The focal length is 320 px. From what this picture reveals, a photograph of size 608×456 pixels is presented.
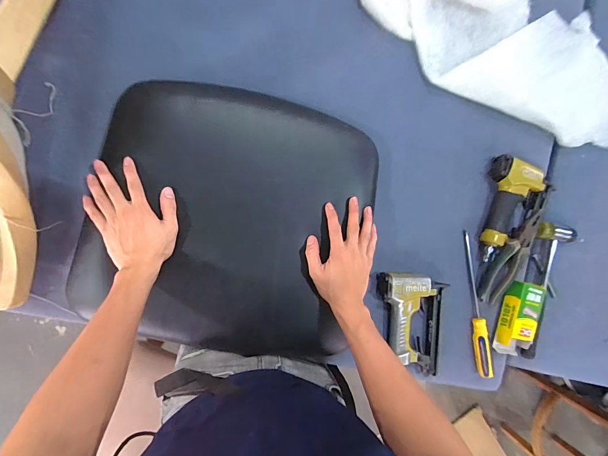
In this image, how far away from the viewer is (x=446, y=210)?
634mm

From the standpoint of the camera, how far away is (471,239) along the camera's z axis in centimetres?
63.5

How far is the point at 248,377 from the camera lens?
0.476 metres

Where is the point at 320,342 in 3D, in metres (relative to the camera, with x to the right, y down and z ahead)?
(0.029, 0.196, 0.550)

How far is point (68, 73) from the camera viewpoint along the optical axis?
53.3cm

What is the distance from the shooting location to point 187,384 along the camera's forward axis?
493 millimetres

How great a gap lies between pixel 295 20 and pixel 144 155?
382 millimetres

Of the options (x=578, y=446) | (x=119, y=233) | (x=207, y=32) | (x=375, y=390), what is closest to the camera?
(x=375, y=390)

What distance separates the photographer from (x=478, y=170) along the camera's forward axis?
638 millimetres

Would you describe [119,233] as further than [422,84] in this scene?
No

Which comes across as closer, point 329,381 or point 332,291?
point 332,291

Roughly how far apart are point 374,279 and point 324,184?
212mm

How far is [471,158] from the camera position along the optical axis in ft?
2.060

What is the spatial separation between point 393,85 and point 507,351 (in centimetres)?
58.7

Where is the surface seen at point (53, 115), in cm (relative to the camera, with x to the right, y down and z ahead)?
(-41.1, -18.4, 52.7)

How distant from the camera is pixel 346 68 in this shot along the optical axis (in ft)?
2.036

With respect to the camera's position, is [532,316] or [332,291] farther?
[532,316]

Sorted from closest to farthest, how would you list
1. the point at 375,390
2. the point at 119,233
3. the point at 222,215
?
the point at 375,390, the point at 119,233, the point at 222,215

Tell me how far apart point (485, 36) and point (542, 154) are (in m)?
0.267

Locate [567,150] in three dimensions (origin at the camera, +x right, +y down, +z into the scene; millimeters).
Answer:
(561, -164, 683)

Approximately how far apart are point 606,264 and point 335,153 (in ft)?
2.000

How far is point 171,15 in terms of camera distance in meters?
0.572

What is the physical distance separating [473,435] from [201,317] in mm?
1665
